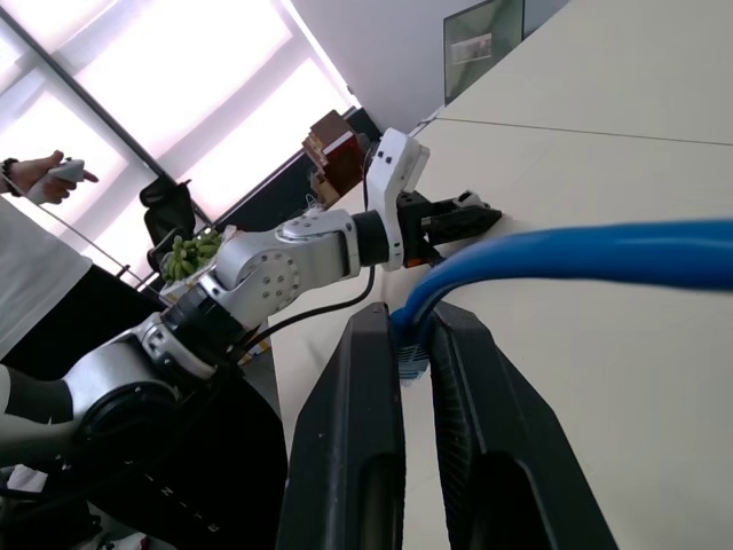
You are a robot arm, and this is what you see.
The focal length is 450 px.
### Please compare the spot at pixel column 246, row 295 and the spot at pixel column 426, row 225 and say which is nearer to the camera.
The spot at pixel column 246, row 295

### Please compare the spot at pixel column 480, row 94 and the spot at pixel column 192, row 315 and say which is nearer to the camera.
The spot at pixel column 192, row 315

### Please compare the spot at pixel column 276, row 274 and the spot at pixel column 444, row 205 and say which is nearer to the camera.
The spot at pixel column 276, row 274

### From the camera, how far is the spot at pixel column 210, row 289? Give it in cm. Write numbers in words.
Thirty-four centimetres

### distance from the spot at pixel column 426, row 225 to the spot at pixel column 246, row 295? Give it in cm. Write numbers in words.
Seventeen centimetres

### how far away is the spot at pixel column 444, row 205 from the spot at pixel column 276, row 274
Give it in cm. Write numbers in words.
Seventeen centimetres

